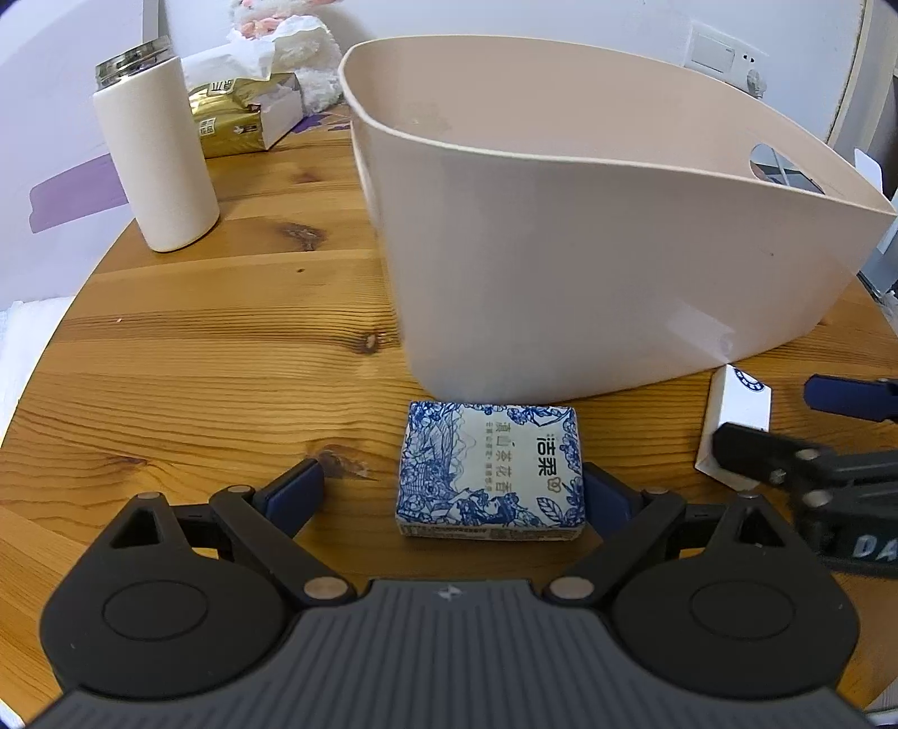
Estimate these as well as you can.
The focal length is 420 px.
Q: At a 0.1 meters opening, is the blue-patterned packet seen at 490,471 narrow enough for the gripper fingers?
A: yes
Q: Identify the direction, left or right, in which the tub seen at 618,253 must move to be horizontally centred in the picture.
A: left
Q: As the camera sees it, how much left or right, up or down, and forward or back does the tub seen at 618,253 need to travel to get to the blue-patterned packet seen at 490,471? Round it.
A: left 0.03 meters / down 0.06 meters / forward 0.03 meters
